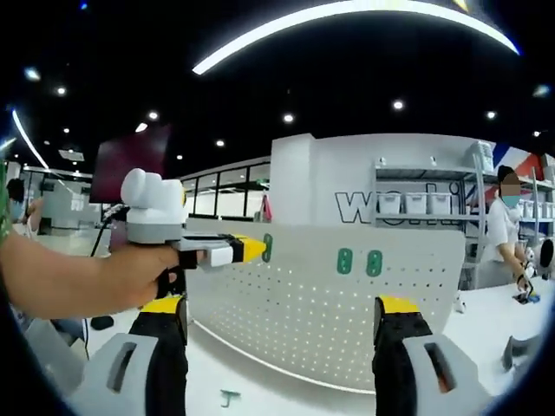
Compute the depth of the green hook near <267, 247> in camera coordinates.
roughly 27.5 cm
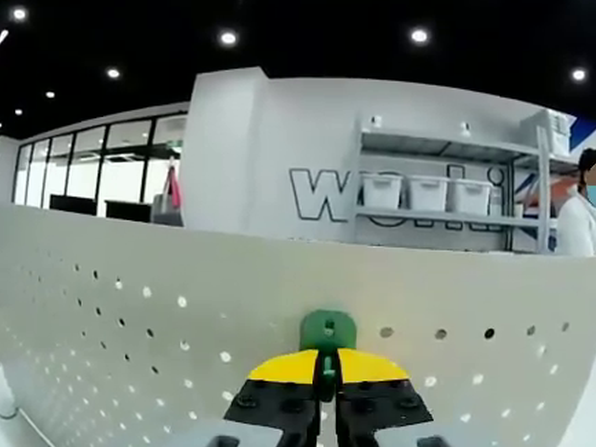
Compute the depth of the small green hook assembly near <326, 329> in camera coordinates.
roughly 11.9 cm
